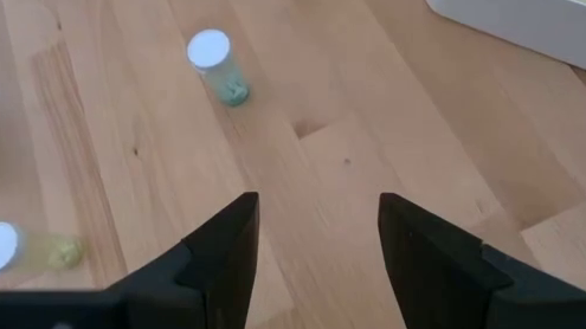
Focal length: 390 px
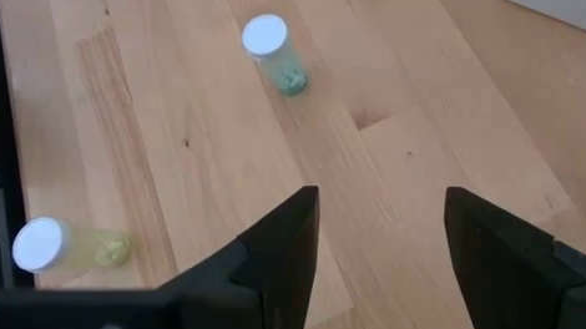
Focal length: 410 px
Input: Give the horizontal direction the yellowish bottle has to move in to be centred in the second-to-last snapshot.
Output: right
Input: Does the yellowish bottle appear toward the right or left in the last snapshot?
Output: left
